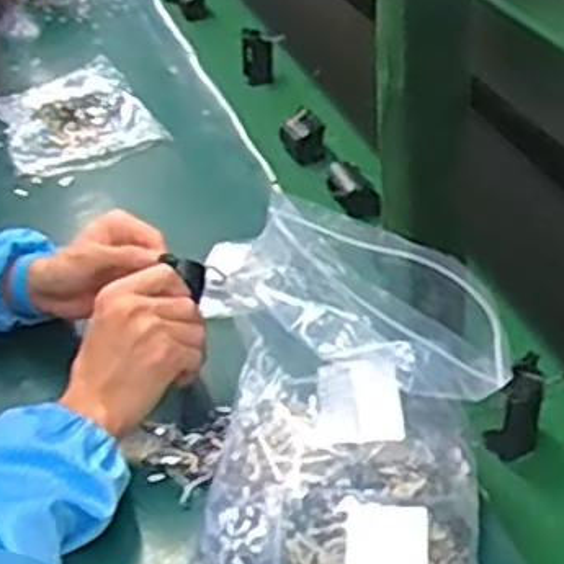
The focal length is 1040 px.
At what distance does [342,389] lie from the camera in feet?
2.118

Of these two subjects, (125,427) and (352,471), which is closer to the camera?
(352,471)

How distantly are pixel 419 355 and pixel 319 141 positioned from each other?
24.25 inches

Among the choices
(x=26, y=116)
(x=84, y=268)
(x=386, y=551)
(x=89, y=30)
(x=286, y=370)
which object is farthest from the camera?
(x=89, y=30)

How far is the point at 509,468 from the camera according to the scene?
75.9 centimetres

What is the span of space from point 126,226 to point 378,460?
340mm

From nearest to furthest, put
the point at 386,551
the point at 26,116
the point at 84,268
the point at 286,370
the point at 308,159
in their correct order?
the point at 386,551 < the point at 286,370 < the point at 84,268 < the point at 308,159 < the point at 26,116

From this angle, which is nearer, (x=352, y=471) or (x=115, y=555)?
(x=352, y=471)

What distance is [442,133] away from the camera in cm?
61.1

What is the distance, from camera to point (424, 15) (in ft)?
1.861

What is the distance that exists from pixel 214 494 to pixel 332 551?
9.3 cm

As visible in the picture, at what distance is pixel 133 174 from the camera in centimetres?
126.0

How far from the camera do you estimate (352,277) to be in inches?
24.35

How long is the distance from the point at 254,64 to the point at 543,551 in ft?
2.904

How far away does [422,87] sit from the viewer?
0.593 metres

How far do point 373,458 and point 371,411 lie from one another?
30 millimetres

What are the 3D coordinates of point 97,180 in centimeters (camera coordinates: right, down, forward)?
(-22.1, -12.1, 125.5)

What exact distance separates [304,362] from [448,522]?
159 mm

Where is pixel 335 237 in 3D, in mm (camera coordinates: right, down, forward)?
(34, -28, 652)

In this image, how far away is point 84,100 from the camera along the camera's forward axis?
4.520 ft

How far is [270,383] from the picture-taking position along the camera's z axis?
2.304 feet

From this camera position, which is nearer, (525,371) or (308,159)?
(525,371)

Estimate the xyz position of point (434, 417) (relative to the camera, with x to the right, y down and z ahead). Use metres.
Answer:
(0.104, 0.093, 0.701)
